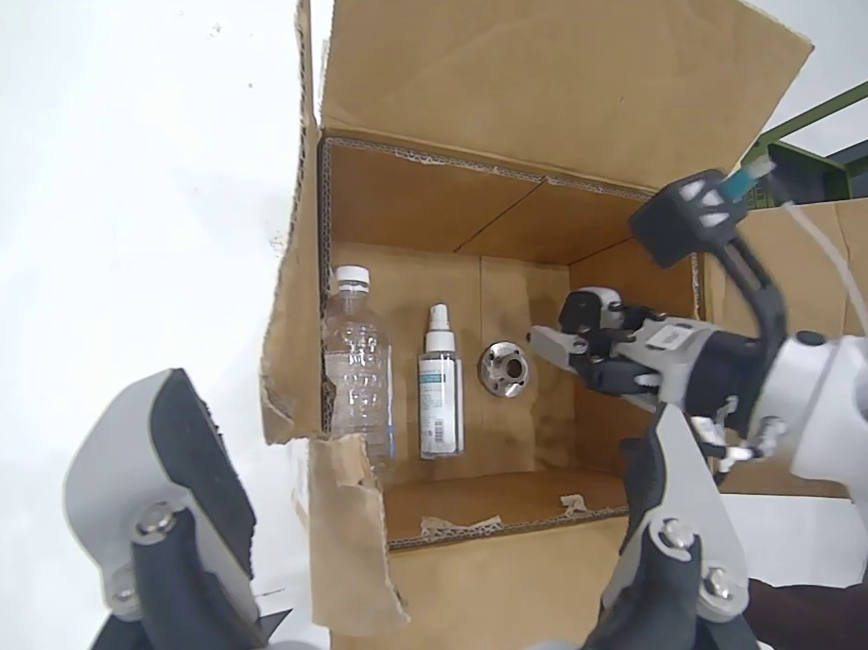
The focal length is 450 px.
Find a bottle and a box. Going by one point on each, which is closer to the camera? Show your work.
Bottle: at (442, 406), depth: about 40.1 cm
Box: at (522, 74), depth: about 24.4 cm
Depths: 24.4 < 40.1
Closer: box
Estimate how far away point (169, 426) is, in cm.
9.0
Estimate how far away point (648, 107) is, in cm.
27.3
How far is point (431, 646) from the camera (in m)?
0.239
